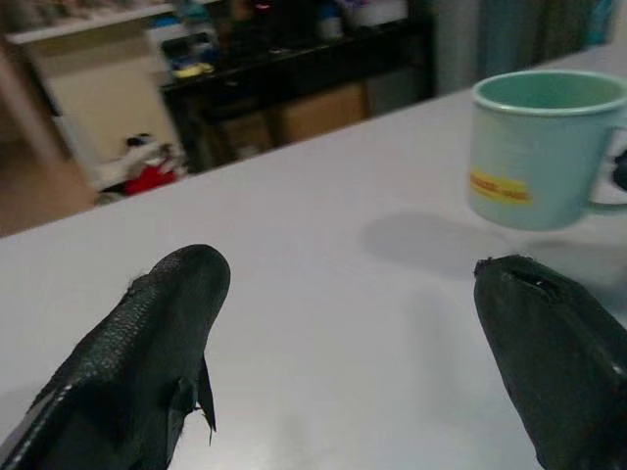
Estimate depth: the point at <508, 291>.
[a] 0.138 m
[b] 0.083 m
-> [b] 0.083 m
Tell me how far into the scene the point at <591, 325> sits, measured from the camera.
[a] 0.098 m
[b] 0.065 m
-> [b] 0.065 m
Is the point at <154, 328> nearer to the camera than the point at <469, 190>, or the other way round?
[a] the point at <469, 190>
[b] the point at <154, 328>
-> [b] the point at <154, 328>
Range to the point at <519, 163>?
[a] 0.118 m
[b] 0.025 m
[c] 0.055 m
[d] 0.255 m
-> [d] 0.255 m
